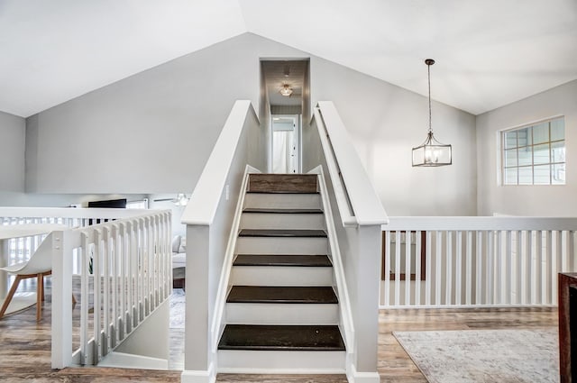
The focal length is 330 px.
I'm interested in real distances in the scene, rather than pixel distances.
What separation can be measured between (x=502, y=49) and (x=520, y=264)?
2.18 meters

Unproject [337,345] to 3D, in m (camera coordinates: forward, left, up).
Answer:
(2.04, -0.30, -0.94)

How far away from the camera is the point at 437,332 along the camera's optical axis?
260cm

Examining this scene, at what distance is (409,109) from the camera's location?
5.12 m

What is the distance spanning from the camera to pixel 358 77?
5.13 m

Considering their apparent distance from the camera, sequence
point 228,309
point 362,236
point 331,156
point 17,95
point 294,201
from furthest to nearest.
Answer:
point 17,95 → point 294,201 → point 331,156 → point 228,309 → point 362,236

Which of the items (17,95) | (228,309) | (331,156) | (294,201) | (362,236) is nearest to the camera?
(362,236)

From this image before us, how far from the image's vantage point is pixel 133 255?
2.77 metres

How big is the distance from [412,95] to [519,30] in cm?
204

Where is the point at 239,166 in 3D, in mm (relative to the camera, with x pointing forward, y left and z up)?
(3158, 465, 239)

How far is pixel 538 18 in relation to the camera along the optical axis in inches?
114

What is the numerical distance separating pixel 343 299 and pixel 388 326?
0.79m

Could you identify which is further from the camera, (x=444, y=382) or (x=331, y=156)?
(x=331, y=156)

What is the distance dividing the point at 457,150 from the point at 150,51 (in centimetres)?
479

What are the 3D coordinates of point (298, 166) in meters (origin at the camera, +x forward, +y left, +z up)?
(8.45, -0.26, 0.64)

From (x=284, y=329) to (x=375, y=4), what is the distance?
3294mm

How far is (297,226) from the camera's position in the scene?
10.4ft

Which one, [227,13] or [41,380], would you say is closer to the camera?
[41,380]

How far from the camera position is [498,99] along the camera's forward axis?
4.46 metres

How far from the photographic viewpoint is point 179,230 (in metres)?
9.84

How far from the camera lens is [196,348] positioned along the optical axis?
1.88 meters

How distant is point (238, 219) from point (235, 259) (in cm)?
45

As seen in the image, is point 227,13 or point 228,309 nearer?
point 228,309
